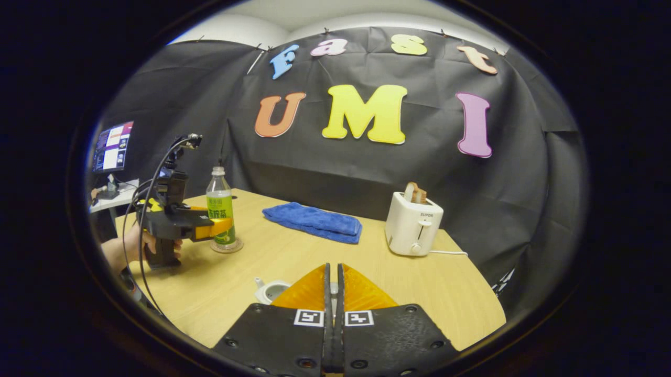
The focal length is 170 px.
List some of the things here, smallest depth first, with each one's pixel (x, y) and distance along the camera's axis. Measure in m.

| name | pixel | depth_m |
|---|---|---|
| round coaster | [238, 244] | 0.349 |
| white toaster | [411, 229] | 0.386 |
| blue towel | [333, 226] | 0.519 |
| yellow letter | [384, 105] | 0.562 |
| orange letter | [263, 128] | 0.789 |

